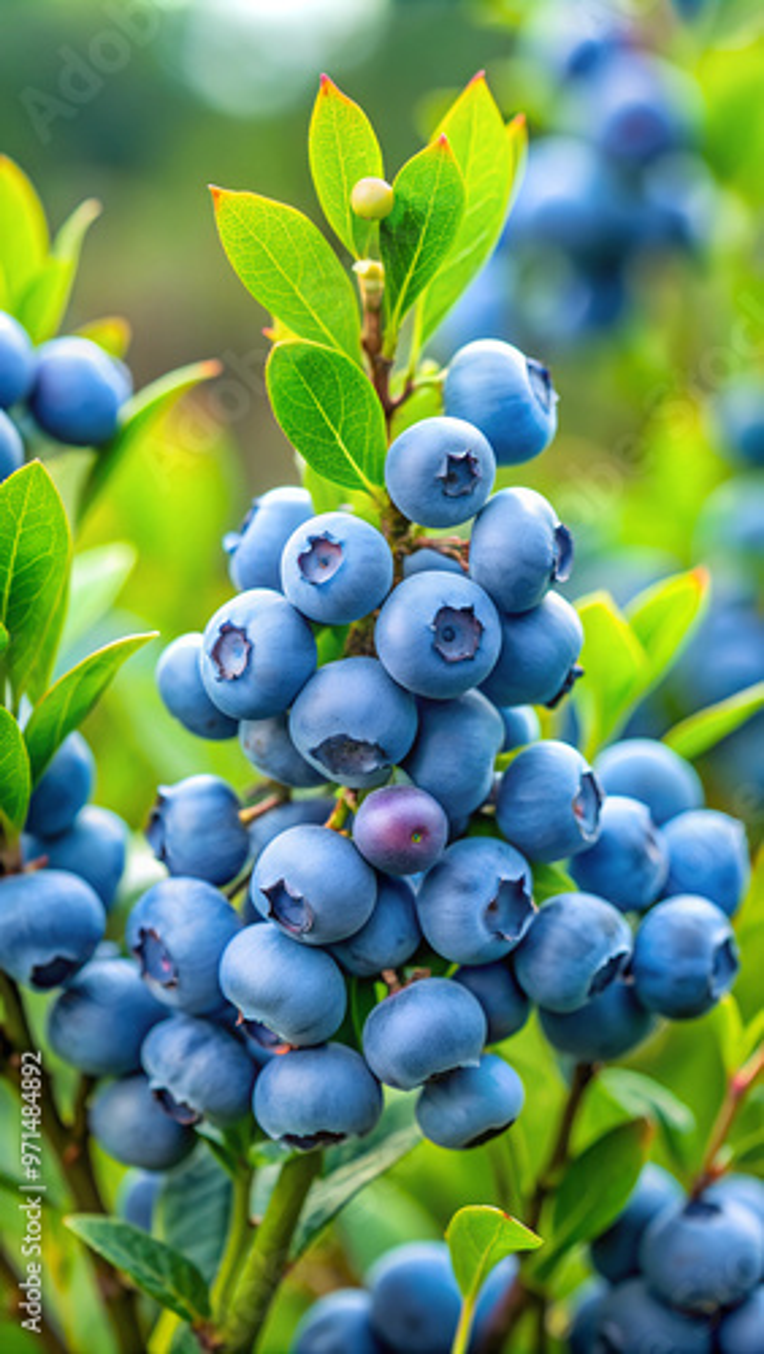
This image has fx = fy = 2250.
<question>is the green leaf at (483,190) further away than 140 mm from cam
Reply YES or NO.</question>
<answer>YES</answer>
<question>Please verify whether the lens is less than 100 mm from the blueberry at (182,943). Reply YES or NO.</question>
<answer>NO</answer>
<question>What's the camera-distance offset of the surface at (1,1138) beyond the surface at (12,664)? Use a full sentence.</question>
<answer>The distance from the camera to the surface at (1,1138) minus the distance to the surface at (12,664) comes out to 67 mm.</answer>
<question>What distance separates the surface at (329,415) from the camera? Use a full sentence.</question>
<answer>Judging by eye, the surface at (329,415) is 223 mm from the camera.</answer>
<question>So how far away from us is the surface at (310,878) in this picture? Use a full sentence.</question>
<answer>Judging by eye, the surface at (310,878) is 219 mm from the camera.</answer>
<question>What is the Euclidean distance between the green leaf at (483,190) and the blueberry at (182,943)? Use a full sentence.</question>
<answer>The blueberry at (182,943) lies at a distance from the green leaf at (483,190) of about 85 mm.</answer>
<question>Work out how far the surface at (12,664) is from the surface at (329,415). Use a full sentence.</question>
<answer>A string stretched from the surface at (12,664) to the surface at (329,415) would measure 48 mm.</answer>
